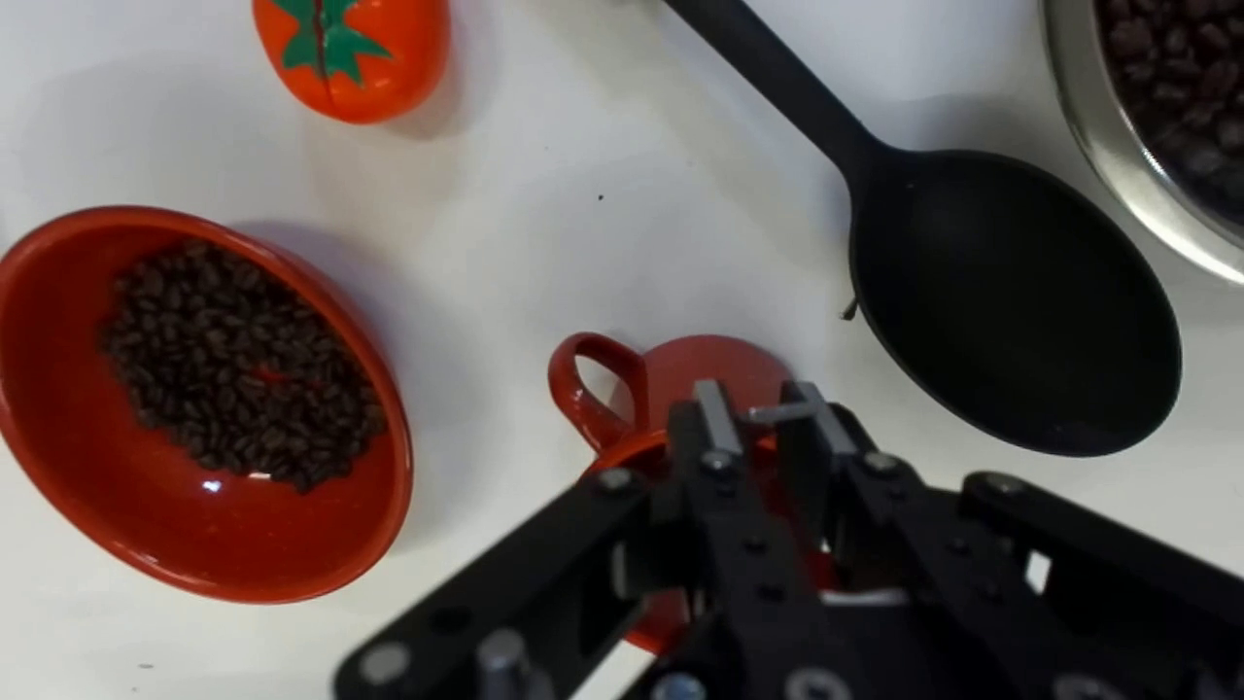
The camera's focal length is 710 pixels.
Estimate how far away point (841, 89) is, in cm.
23.0
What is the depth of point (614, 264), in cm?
26.4
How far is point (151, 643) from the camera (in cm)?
39.6
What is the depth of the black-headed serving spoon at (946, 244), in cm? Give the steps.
Actual size ≈ 17.8 cm
Edges: (700, 35), (1160, 425)
Apparent size = √((1160 − 700)² + (425 − 35)²) = 603 px
Depth = focal length × actual size ÷ apparent size = 710 × 17.8 ÷ 603 = 21.0 cm
